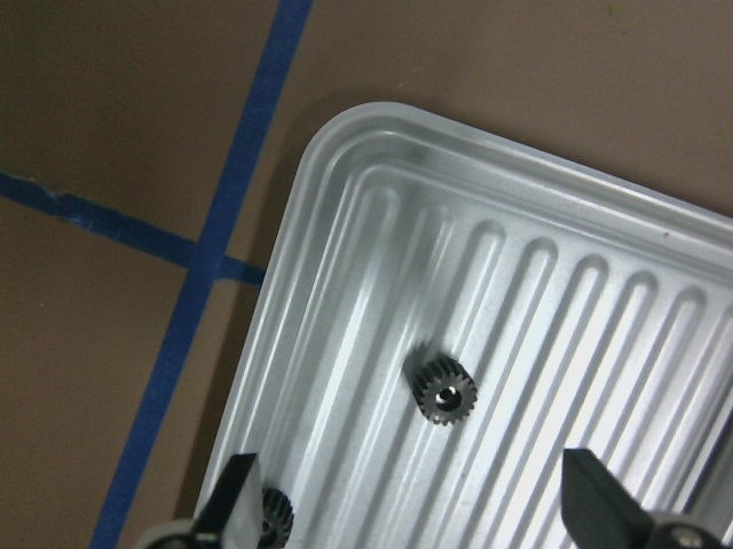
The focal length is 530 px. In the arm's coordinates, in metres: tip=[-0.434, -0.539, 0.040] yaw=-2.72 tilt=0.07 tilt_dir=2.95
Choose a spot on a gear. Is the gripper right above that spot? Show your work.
Gear: at (443, 389)
Going straight down, the gripper lands at: (394, 410)
Error right in the image ~ 0.017 m
Error up in the image ~ 0.011 m
Image right, in the arm's axes = (cos(yaw), sin(yaw)) = (cos(-2.72), sin(-2.72)) = (-0.912, -0.409)
Image up, in the arm's axes = (-sin(yaw), cos(yaw)) = (0.409, -0.912)
Move = error right * image right + error up * image up = 0.017 * (-0.912, -0.409) + 0.011 * (0.409, -0.912) = (-0.011, -0.017) m
New position = tip + move = (-0.434, -0.539) + (-0.011, -0.017) = (-0.445, -0.556) m
Distance to move = sqrt((-0.011)**2 + (-0.017)**2) = 0.02025 m
Lined up (within 0.02 m)? 0.02025 >= 0.02, so no
